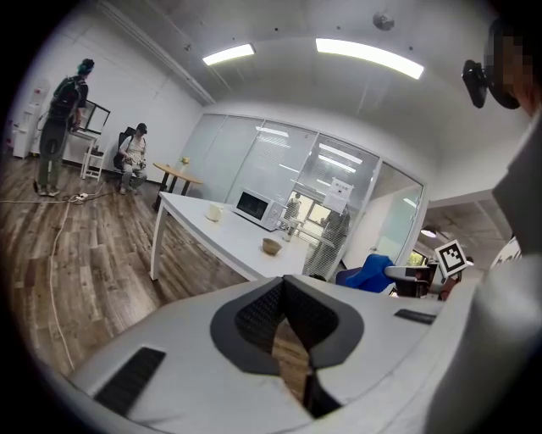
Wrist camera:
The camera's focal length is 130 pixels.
The distance from the camera to the spot at pixel (220, 209) is 0.71 m.
The estimated depth of the spot at pixel (316, 222) from the camera is 1.84 m.
The distance from the spot at pixel (220, 209) to the spot at pixel (313, 108) is 2.42 m.
Out of the spot at pixel (313, 108) and the spot at pixel (165, 269), closest to the camera is the spot at pixel (165, 269).
A straight line from the spot at pixel (165, 269) to the spot at pixel (239, 136) would be 2.45 m long.
By my estimate, the spot at pixel (337, 102) is 1.77 m from the camera.
